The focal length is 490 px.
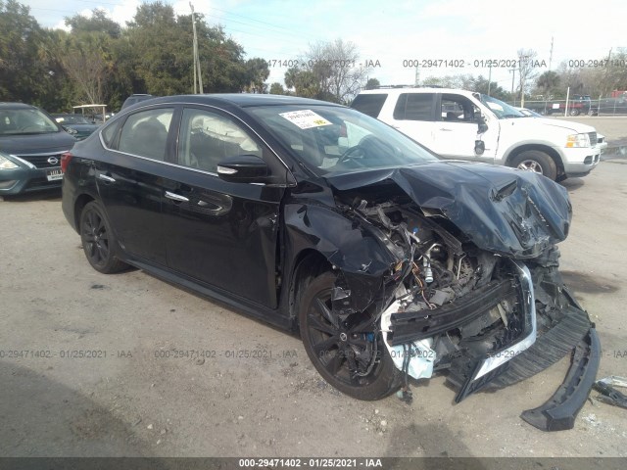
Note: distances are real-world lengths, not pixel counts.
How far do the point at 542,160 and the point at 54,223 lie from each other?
331 inches

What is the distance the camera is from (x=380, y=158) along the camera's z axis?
12.3ft

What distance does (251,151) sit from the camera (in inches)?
135

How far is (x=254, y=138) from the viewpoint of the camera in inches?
135

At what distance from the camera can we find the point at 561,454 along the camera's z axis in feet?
8.44

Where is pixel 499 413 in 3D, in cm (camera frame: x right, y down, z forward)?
(111, 107, 294)

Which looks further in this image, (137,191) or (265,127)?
(137,191)

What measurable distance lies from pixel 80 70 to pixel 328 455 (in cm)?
3812

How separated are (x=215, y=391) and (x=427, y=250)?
63.7 inches

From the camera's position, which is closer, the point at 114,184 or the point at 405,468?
the point at 405,468

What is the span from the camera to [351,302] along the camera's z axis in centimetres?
279

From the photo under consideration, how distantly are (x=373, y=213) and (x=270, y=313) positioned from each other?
1.04 meters

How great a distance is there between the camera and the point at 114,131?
4.73 meters

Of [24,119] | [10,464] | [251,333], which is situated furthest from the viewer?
[24,119]

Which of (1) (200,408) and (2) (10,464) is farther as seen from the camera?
(1) (200,408)

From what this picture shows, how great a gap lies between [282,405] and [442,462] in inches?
38.5

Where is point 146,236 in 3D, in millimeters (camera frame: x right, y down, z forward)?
(-1437, 13, 4219)

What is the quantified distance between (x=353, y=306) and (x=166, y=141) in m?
2.25

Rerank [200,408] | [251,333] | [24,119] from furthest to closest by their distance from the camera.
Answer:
[24,119] → [251,333] → [200,408]

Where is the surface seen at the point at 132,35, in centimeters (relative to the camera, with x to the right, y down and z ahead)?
(-1593, -1757, 4322)

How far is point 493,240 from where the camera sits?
2.73 meters

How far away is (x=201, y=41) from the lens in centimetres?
4022

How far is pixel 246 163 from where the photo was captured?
10.2 ft
